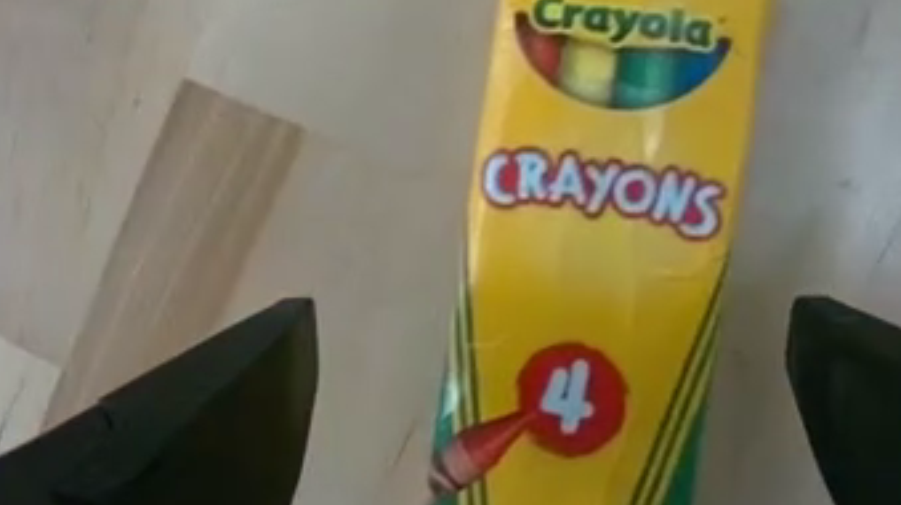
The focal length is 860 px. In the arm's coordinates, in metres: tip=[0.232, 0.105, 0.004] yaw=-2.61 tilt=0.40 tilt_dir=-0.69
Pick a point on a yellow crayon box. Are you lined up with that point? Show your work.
Yellow crayon box: pixel (607, 264)
Where the gripper would land: (561, 323)
Gap right in the image: about 0.006 m
Gap up in the image: about 0.008 m
Image right, in the arm's axes = (cos(yaw), sin(yaw)) = (cos(-2.61), sin(-2.61)) = (-0.862, -0.507)
Image up, in the arm's axes = (-sin(yaw), cos(yaw)) = (0.507, -0.862)
Move = gap right * image right + gap up * image up = 0.006 * (-0.862, -0.507) + 0.008 * (0.507, -0.862) = (-0.001, -0.010) m
Target = tip + move = (0.232, 0.105) + (-0.001, -0.010) = (0.231, 0.095) m
Length of the move = sqrt((-0.001)^2 + (-0.010)^2) = 0.010 m
Lined up (within 0.02 m)? 0.010 < 0.02, so yes
